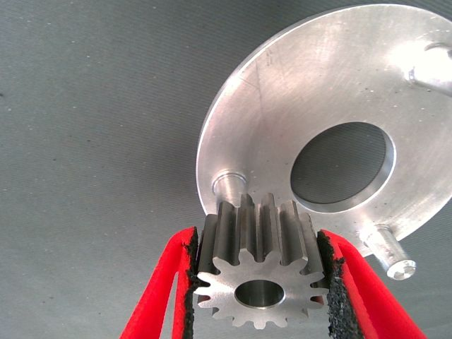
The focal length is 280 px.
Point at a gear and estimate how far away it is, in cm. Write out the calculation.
Pixel: (261, 270)
Edges: (198, 263), (320, 259)
Span in pixels = √((320 - 198)² + (263 - 259)²) = 122 px
Actual span ≈ 3.7 cm
Distance = focal length · actual span / span in pixels = 280 · 3.7 / 122 = 8.5 cm
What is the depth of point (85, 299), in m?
0.17
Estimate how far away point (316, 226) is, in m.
0.15
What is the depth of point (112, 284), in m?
0.17
